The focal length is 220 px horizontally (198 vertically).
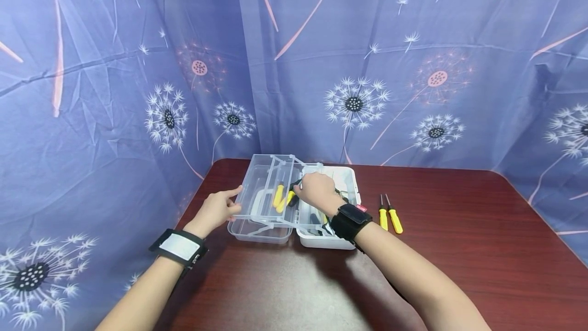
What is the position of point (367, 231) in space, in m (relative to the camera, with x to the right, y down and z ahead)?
(0.128, 0.124, 0.370)

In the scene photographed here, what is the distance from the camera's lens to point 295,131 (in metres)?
0.698

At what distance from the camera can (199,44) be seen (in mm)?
540

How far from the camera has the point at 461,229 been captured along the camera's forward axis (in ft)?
1.829

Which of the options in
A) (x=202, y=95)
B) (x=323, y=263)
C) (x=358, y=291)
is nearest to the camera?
(x=358, y=291)

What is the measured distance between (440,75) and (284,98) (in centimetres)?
39.5

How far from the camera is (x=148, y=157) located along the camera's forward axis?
0.440 m

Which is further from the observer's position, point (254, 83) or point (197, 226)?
point (254, 83)

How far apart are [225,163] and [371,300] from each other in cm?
62.3

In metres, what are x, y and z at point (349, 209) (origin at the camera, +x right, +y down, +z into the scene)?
(0.106, 0.090, 0.400)

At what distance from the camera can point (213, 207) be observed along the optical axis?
0.443 meters

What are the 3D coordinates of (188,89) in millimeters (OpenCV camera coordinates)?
(-275, -225, 586)

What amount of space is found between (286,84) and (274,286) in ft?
1.759

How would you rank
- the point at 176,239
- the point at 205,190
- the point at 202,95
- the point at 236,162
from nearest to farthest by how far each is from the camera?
the point at 176,239 < the point at 202,95 < the point at 205,190 < the point at 236,162

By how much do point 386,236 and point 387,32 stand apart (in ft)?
1.513

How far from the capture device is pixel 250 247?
551 mm

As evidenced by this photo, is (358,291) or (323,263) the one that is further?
(323,263)

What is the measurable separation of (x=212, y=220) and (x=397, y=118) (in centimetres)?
57.1

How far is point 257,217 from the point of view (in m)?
0.505

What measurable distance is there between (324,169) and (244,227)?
30.0 cm

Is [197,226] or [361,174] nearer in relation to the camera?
[197,226]

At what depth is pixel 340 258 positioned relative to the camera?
1.709 feet

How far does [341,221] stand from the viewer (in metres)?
0.393
